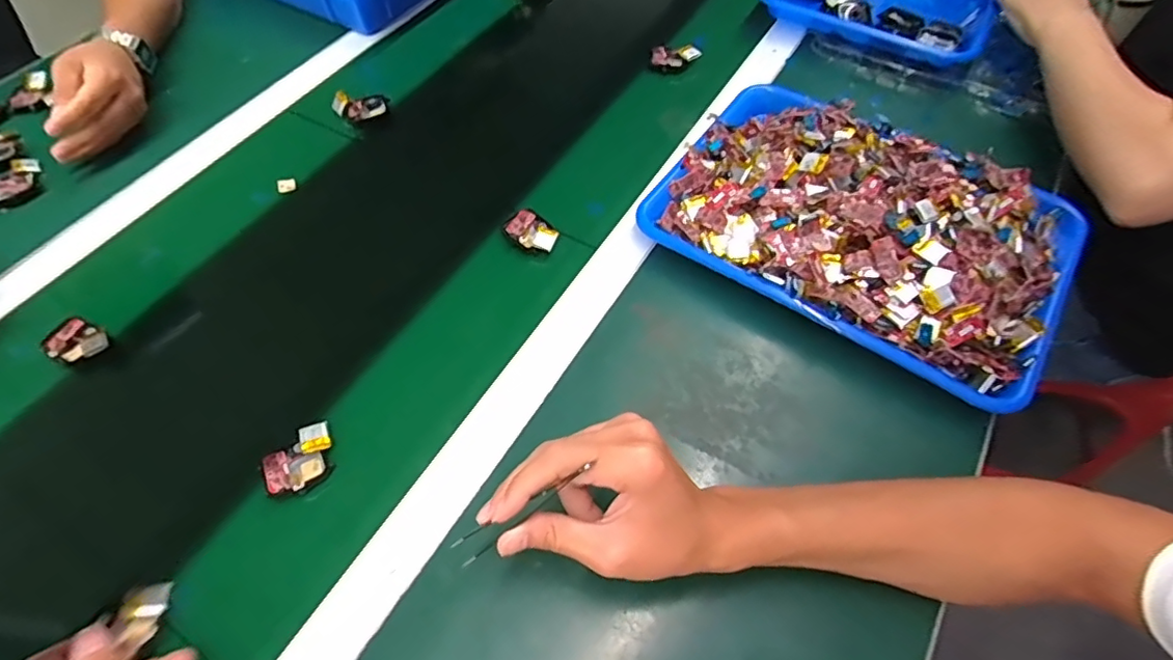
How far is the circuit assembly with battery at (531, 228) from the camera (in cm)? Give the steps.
Opposite edges: (510, 217), (552, 250)
Physical size ≈ 4.9 cm
Size in pixels = sqrt((552 - 510)^2 + (250 - 217)^2) = 53 px
Focal length ≈ 600 px
Depth = focal length * physical size / size in pixels = 600 * 4.9 / 53 = 55.5 cm
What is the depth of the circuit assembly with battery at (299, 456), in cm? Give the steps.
Opposite edges: (266, 490), (331, 436)
Physical size ≈ 6.1 cm
Size in pixels = sqrt((331 - 266)^2 + (490 - 436)^2) = 85 px
Depth = focal length * physical size / size in pixels = 600 * 6.1 / 85 = 43.1 cm
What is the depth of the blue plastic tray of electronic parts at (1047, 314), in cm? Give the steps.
Opposite edges: (657, 185), (1040, 382)
Physical size ≈ 37.2 cm
Size in pixels = sqrt((1040 - 657)^2 + (382 - 185)^2) = 431 px
Depth = focal length * physical size / size in pixels = 600 * 37.2 / 431 = 51.8 cm
